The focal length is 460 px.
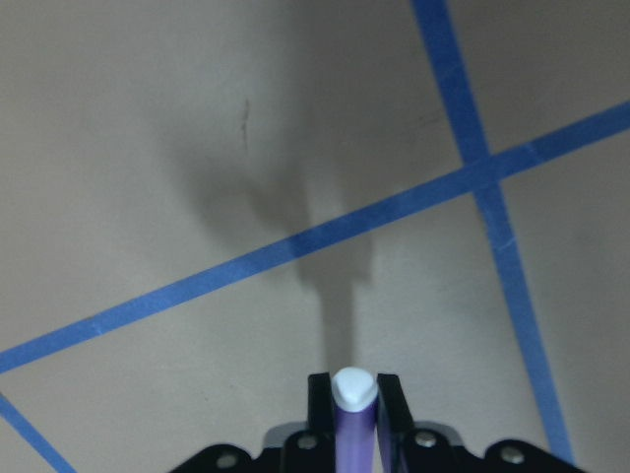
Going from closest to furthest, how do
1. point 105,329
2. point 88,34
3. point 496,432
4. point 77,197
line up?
point 88,34 → point 77,197 → point 105,329 → point 496,432

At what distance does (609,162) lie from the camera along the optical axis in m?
0.164

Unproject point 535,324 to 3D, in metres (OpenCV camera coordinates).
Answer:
(0.093, 0.037, 0.196)

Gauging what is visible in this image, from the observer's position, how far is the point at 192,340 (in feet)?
0.668

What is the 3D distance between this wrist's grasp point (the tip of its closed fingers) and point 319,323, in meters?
0.045

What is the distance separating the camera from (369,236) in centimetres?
18.0

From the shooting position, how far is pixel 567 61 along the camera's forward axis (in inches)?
5.89

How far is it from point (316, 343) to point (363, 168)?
0.271ft

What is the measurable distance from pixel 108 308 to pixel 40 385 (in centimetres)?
6.1

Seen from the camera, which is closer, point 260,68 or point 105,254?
point 260,68

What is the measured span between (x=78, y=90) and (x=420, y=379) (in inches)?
7.19

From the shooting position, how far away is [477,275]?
0.186m

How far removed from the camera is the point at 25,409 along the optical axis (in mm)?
224

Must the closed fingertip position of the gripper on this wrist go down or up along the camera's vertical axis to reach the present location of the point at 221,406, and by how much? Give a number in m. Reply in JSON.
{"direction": "down", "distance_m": 0.024}

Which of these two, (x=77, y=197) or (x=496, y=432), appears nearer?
(x=77, y=197)

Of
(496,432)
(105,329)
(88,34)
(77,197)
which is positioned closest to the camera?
(88,34)

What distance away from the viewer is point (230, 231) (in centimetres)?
18.0

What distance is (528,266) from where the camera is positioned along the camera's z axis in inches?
7.23

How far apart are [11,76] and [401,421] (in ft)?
0.550

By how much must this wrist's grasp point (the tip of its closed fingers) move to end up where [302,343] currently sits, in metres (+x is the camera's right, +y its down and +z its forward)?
(-0.019, -0.011, 0.043)

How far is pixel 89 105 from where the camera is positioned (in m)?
0.159

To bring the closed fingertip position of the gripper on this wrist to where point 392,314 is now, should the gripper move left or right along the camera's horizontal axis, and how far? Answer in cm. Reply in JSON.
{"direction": "right", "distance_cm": 2.0}

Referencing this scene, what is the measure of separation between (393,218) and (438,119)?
40 mm

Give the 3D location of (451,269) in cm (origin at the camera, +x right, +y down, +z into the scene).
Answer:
(5.4, 1.3, 18.5)

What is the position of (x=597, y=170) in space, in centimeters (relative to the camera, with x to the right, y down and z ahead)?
(10.2, -2.5, 16.6)

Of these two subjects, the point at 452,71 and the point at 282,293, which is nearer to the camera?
the point at 452,71
